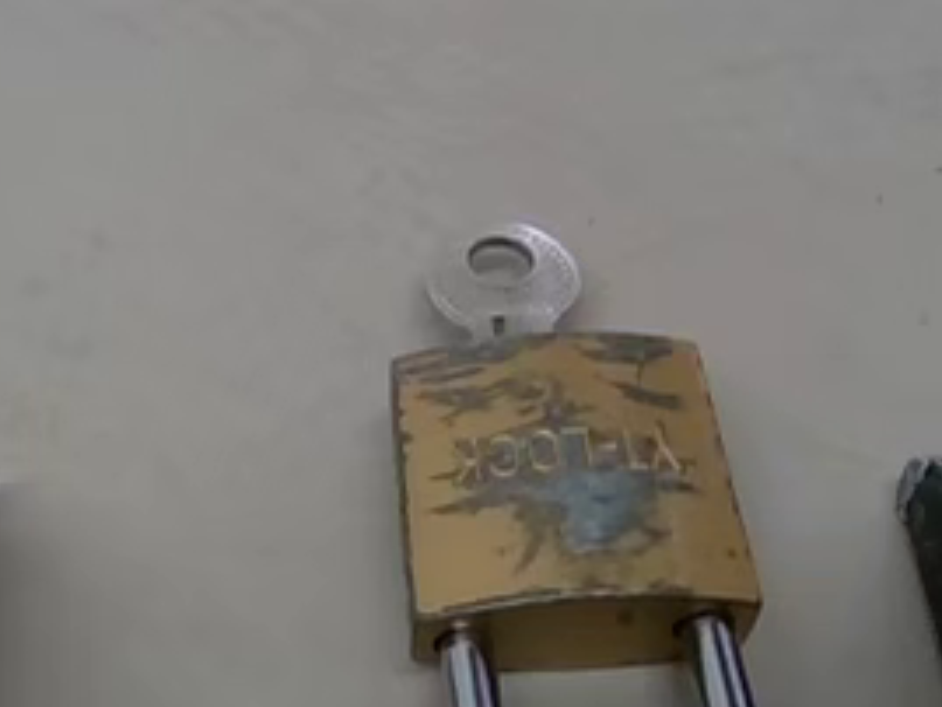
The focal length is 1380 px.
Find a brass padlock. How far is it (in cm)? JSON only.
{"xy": [565, 488], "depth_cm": 9.6}
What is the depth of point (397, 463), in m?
0.11
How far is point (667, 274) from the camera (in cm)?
11.8
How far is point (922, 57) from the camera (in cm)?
13.3
